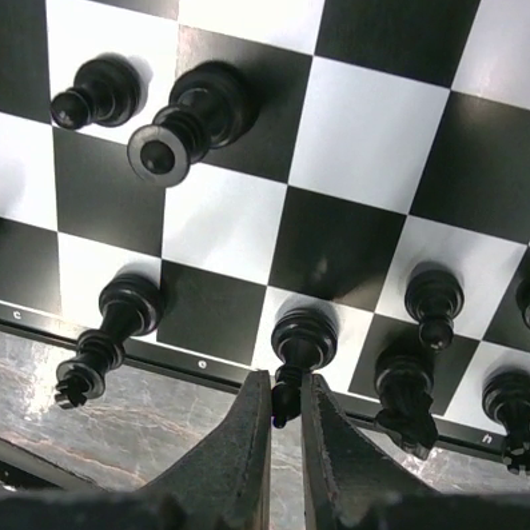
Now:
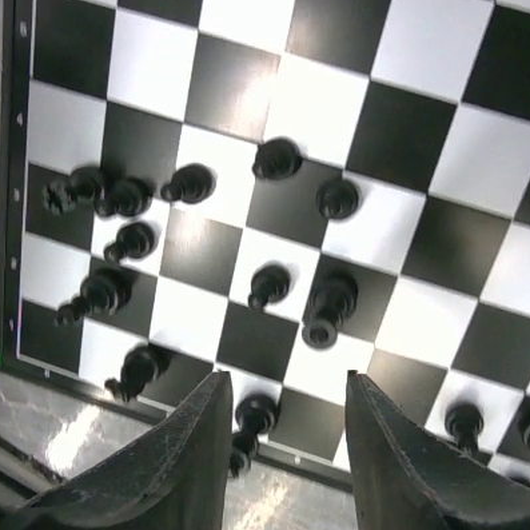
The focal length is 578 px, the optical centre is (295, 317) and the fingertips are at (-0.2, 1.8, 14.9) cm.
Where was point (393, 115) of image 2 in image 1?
out of view
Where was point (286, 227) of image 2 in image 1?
out of view
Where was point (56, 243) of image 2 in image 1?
out of view
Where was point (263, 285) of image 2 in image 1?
[82, 85]
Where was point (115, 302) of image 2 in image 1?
out of view
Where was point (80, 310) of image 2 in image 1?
out of view
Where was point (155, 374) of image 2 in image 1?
out of view
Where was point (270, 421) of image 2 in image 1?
[148, 313]
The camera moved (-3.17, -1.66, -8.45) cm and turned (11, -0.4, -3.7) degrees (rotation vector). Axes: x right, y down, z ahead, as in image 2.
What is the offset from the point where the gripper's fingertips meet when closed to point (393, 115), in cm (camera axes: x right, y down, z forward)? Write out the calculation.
Match in image 1: out of view, so can't triangulate
Depth by eye ≈ 20.1 cm
Right of the camera = (x - centre x) * depth / focal length = (393 - 295) * 20.1 / 578 = 3.4 cm
Down from the camera = (y - centre y) * depth / focal length = (115 - 317) * 20.1 / 578 = -7.0 cm
From the fingertips = (right, down, depth) - fingertips = (3.4, -7.0, 20.1) - (-0.2, 1.8, 14.9) = (3.6, -8.8, 5.2) cm
Between the fingers? no
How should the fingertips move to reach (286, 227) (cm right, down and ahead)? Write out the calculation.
Match in image 1: out of view, so can't triangulate
Depth by eye ≈ 22.4 cm
Right of the camera = (x - centre x) * depth / focal length = (286 - 295) * 22.4 / 578 = -0.3 cm
Down from the camera = (y - centre y) * depth / focal length = (227 - 317) * 22.4 / 578 = -3.5 cm
From the fingertips = (right, down, depth) - fingertips = (-0.3, -3.5, 22.4) - (-0.2, 1.8, 14.9) = (-0.1, -5.3, 7.5) cm
Between the fingers? no
